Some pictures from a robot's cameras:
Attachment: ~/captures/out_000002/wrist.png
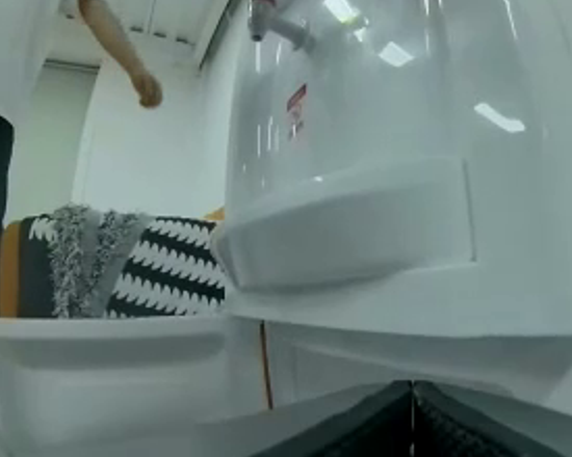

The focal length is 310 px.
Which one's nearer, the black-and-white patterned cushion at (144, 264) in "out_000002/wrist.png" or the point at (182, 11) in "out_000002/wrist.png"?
The black-and-white patterned cushion at (144, 264) in "out_000002/wrist.png"
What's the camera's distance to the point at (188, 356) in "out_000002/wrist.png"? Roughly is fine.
30 cm
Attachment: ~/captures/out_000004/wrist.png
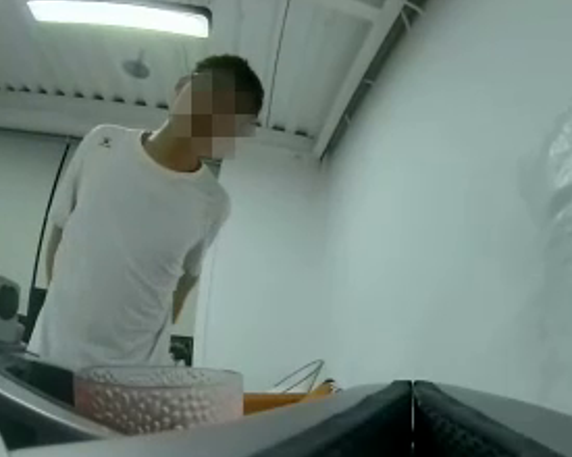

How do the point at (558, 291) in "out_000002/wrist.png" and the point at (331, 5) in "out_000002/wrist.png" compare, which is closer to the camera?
The point at (558, 291) in "out_000002/wrist.png"
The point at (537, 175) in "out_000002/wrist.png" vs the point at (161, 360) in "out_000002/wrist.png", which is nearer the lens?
The point at (537, 175) in "out_000002/wrist.png"
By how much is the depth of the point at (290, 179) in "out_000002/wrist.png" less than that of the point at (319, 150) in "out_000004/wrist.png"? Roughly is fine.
286 cm
